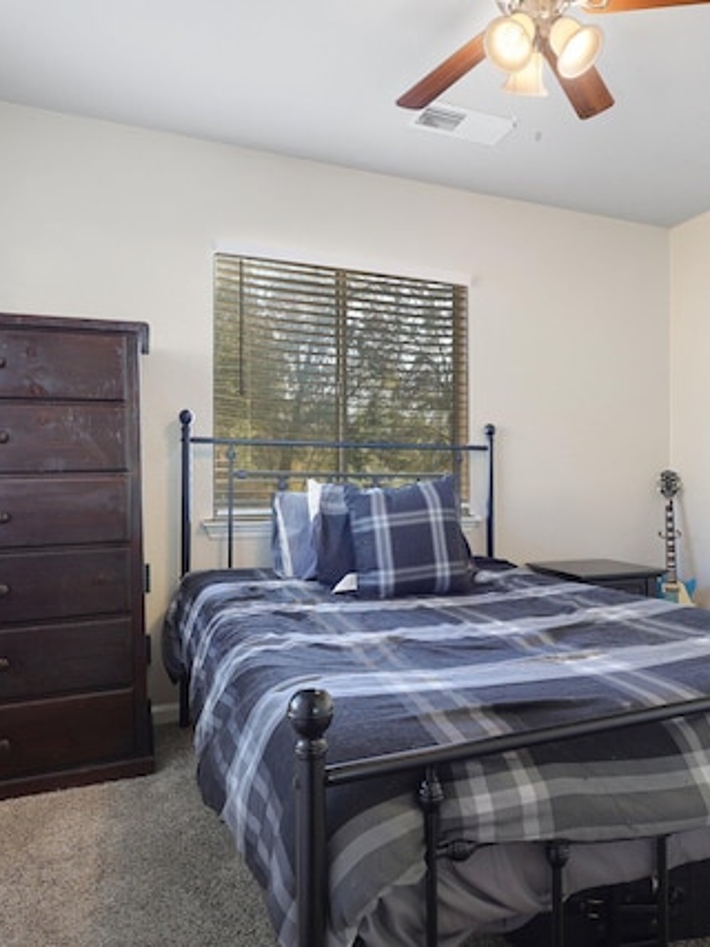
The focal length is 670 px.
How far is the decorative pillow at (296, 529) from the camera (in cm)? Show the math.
Edges: (294, 491), (293, 578)
Actual size ≈ 34.3 cm
Size in pixels = sqrt((294 - 293)^2 + (578 - 491)^2) = 87 px
Depth = focal length * actual size / size in pixels = 670 * 34.3 / 87 = 264.1 cm
